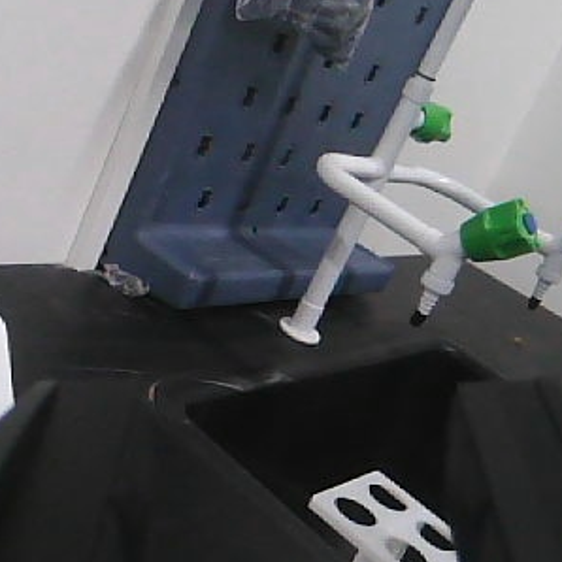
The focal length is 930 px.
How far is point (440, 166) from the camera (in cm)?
136.1
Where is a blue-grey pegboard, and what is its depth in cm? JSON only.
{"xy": [229, 217], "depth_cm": 95.3}
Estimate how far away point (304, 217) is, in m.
1.067
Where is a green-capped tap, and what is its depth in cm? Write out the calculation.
Location: (500, 232)
Edges: (463, 243), (535, 222)
Span in the image = √((535 − 463)² + (243 − 222)²) = 75 px
Real span ≈ 5.4 cm
Depth = focal length × real span / span in the image = 930 × 5.4 / 75 = 67.0 cm
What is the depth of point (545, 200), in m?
1.479
